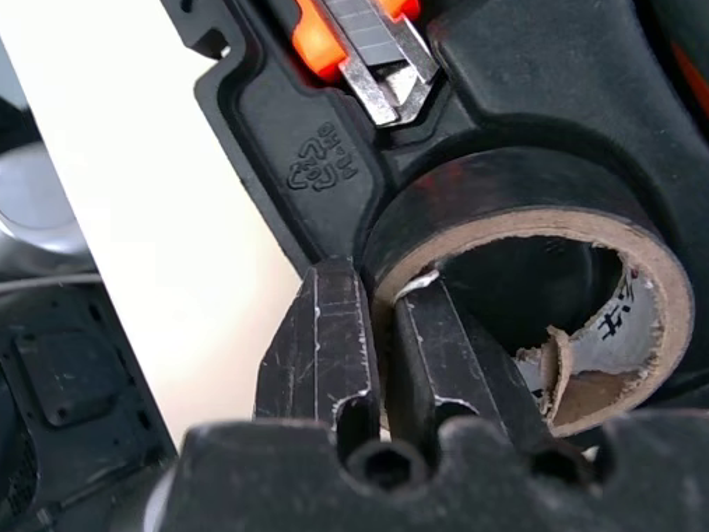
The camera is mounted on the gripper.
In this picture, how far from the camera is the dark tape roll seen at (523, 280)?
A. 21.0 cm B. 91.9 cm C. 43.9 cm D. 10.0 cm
D
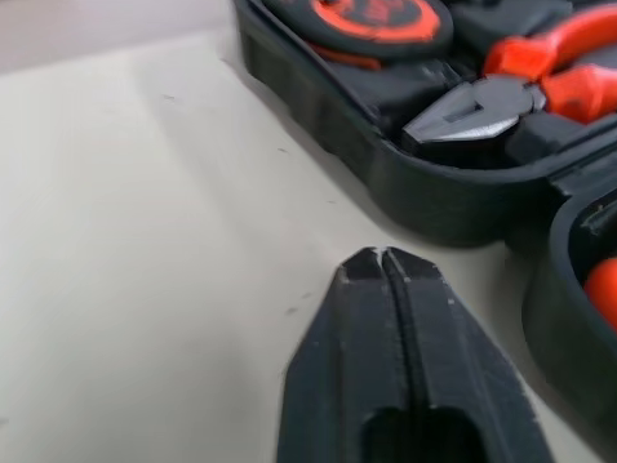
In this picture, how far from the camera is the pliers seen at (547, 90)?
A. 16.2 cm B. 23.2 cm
A
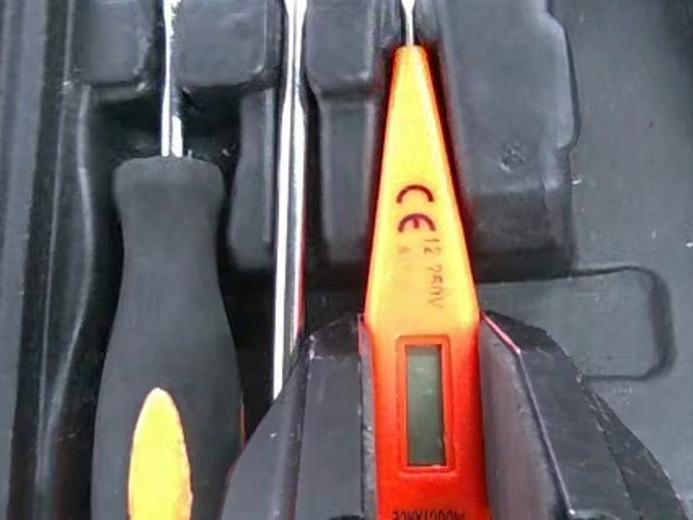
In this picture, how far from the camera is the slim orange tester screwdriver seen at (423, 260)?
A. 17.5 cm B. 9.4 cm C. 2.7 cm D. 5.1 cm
B
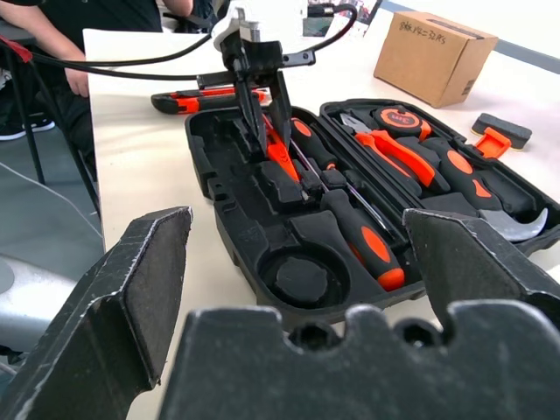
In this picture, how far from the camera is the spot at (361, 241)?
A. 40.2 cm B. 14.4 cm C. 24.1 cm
C
